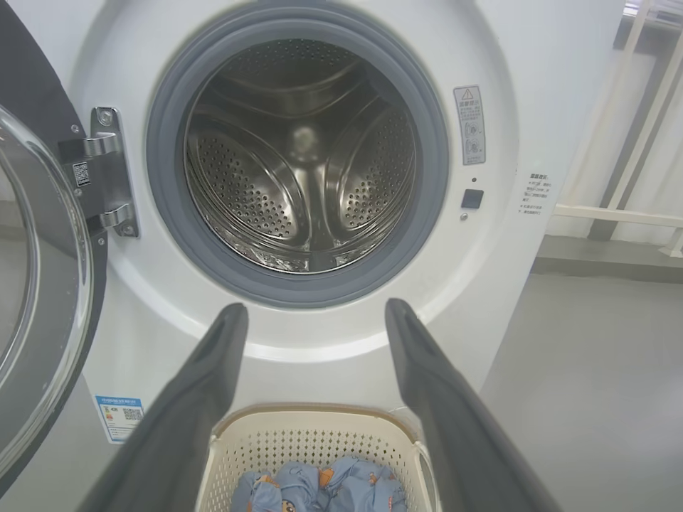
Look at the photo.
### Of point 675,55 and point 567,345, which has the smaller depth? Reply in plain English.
Point 567,345 is nearer.

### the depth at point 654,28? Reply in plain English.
The camera is 1207 mm from point 654,28.

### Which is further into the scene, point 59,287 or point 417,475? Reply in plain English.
I think point 417,475.

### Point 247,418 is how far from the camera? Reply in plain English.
That's 497 mm.

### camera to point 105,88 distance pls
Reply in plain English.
Roughly 340 mm from the viewpoint.

